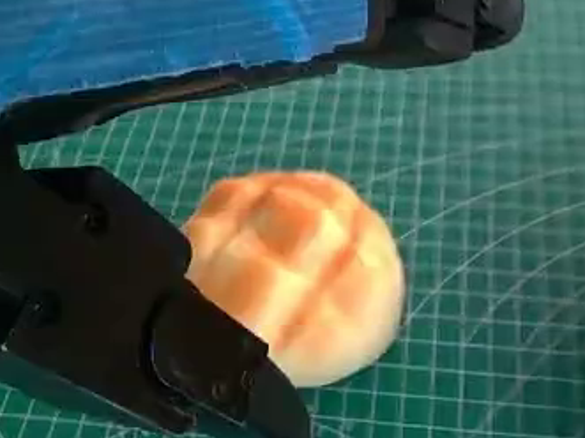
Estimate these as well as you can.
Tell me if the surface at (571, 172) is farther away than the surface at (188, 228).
Yes.
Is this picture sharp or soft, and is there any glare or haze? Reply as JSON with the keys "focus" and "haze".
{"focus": "soft", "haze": "a pale haze towards the right side"}
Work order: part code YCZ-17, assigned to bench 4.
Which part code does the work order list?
The work order lists part code YCZ-17.
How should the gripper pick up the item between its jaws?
Close the jaws slowly around its sides and squeeze lightly, in case it is soft enough to dent.
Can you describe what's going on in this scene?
A black gripper with a blue strip on one of its jaws is positioned over a green surface marked with a pale grid and curved lines. Between the jaws is a round, bread-like item with a golden-orange, crisscrossed top and paler sides.
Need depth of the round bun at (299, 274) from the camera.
It's about 20.8 cm away.
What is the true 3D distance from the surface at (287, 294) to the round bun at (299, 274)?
I get 0.7 cm.
